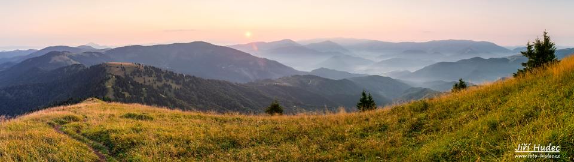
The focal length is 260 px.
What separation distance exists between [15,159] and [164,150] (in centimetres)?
448

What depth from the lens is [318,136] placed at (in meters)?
11.4

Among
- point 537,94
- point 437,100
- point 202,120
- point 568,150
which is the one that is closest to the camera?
point 568,150

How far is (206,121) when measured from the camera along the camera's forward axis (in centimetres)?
1670

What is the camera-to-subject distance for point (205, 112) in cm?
2200

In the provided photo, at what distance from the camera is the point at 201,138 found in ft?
39.7

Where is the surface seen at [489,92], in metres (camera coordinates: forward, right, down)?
(10.67, 8.23, 0.45)

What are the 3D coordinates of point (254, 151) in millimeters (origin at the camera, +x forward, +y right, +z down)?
(10273, -1272, 2742)

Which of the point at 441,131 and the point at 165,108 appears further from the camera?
the point at 165,108

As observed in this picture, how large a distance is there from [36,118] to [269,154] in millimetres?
16229

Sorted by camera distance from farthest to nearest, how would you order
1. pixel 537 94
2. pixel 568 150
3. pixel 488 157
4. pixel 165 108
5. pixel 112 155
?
1. pixel 165 108
2. pixel 112 155
3. pixel 537 94
4. pixel 488 157
5. pixel 568 150

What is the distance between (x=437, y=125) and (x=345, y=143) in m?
3.38

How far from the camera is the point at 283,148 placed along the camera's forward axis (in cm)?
1026

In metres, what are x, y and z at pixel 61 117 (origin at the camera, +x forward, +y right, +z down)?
(16.92, -14.51, 2.33)

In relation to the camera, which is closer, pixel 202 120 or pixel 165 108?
pixel 202 120

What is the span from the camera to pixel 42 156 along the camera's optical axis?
29.8 ft

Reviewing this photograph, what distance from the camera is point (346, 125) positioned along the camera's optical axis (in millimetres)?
12477

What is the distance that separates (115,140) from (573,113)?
1543cm

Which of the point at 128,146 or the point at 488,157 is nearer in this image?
the point at 488,157

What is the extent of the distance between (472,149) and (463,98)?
6128mm

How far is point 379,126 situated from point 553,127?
249 inches

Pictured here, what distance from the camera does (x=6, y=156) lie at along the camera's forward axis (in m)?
8.81

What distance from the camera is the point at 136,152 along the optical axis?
10.5 metres
